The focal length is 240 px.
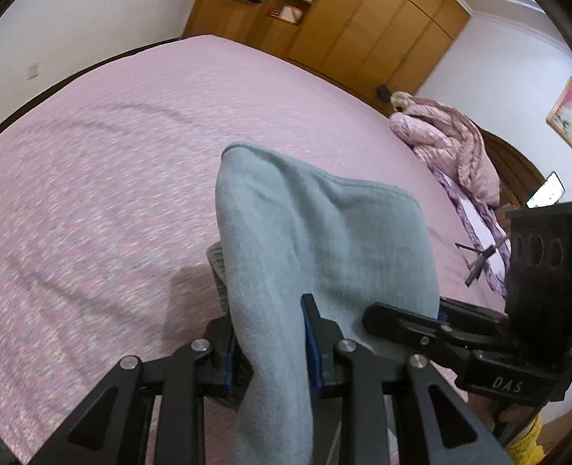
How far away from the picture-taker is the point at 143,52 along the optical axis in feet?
1.752

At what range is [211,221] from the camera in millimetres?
273

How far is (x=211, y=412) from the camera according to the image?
0.161 metres

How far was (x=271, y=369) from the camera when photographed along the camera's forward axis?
0.069 meters

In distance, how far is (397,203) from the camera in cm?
14.4

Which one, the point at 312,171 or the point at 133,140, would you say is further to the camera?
the point at 133,140

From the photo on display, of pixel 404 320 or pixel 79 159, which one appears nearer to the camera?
pixel 404 320

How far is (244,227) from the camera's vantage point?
3.79 inches

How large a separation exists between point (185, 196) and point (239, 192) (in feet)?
0.649

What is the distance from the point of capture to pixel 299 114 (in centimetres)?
61.7

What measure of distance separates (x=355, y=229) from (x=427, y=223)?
1.919 ft

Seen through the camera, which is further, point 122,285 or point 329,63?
point 329,63

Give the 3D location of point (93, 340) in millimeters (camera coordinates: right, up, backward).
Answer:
(-166, -93, -140)

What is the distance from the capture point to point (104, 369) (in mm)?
131

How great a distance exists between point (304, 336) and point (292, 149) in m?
0.427

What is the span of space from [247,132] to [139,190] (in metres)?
0.252

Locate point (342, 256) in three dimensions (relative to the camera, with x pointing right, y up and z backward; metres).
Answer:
(0.033, -0.014, -0.134)

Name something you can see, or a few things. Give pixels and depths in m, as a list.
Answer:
- pink bedspread (106, 168): 0.239 m
- grey pants (319, 238): 0.134 m
